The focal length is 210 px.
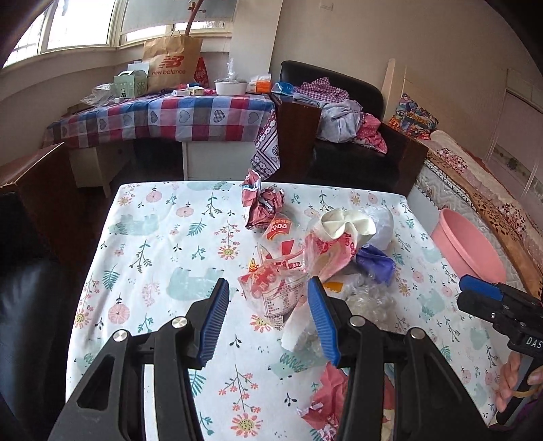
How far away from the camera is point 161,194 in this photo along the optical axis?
0.856 ft

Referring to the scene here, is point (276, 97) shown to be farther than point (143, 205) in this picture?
Yes

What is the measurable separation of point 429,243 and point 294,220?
244mm

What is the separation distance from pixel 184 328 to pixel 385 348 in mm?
80

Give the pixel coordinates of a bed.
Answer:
[482,176]

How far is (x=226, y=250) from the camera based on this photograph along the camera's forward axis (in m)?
0.221

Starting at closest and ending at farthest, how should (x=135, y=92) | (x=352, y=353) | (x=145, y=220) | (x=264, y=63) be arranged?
(x=352, y=353)
(x=145, y=220)
(x=135, y=92)
(x=264, y=63)

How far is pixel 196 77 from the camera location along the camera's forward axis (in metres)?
1.066

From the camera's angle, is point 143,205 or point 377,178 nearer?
point 143,205

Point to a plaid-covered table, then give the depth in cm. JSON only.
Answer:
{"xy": [163, 115], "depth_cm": 71.0}

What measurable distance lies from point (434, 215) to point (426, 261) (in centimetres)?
97.9

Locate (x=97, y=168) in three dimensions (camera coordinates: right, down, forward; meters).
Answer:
(-0.924, -0.334, 0.803)

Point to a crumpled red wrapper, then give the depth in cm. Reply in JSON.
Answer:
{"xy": [263, 207], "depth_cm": 24.6}

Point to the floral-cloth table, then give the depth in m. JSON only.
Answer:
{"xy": [152, 237], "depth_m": 0.213}

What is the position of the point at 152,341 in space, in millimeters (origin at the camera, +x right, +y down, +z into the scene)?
(-48, 45, 67)

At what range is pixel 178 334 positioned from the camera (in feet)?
0.222

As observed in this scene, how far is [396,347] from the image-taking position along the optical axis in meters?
0.062

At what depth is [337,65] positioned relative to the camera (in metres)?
1.132

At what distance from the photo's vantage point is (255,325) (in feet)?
0.543

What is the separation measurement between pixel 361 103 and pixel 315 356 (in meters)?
1.561

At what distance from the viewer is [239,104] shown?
751 millimetres

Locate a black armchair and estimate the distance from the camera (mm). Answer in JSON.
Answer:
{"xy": [352, 161], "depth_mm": 939}

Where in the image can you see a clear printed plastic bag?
(275, 292)
